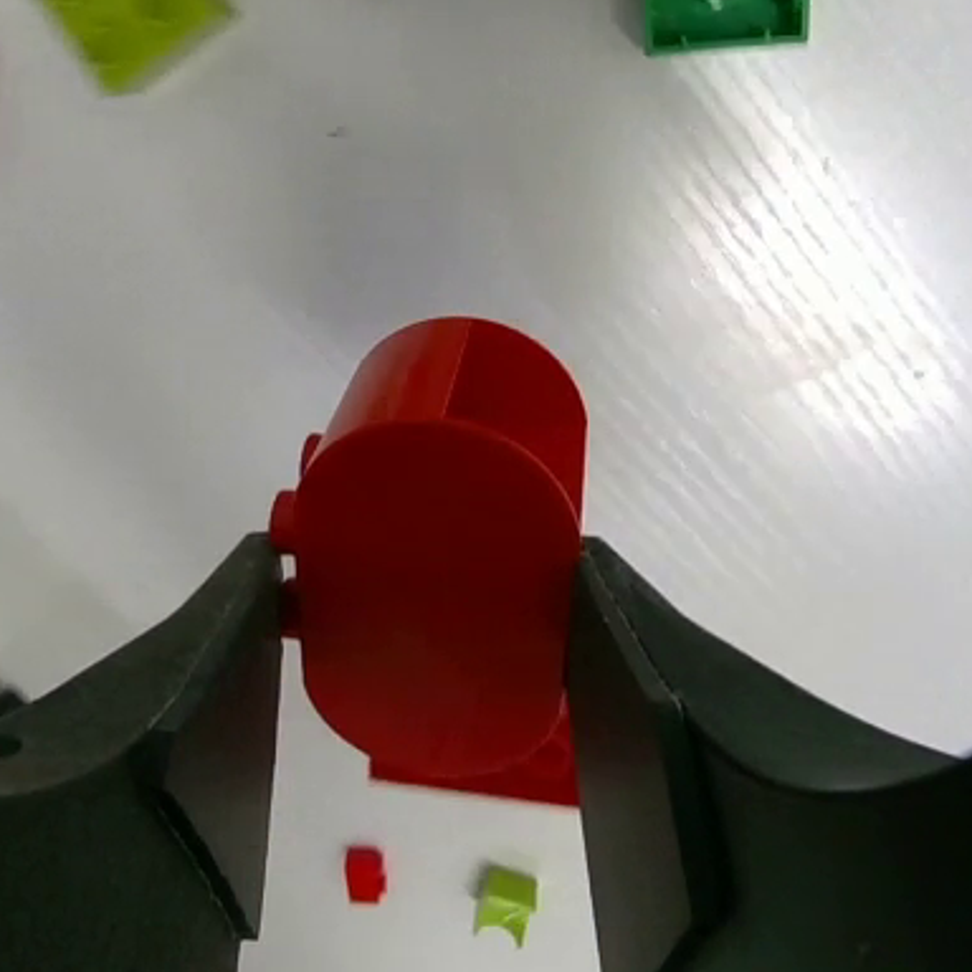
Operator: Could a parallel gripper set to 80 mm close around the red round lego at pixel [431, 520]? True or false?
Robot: true
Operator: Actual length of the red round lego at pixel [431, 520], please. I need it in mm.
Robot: 68 mm
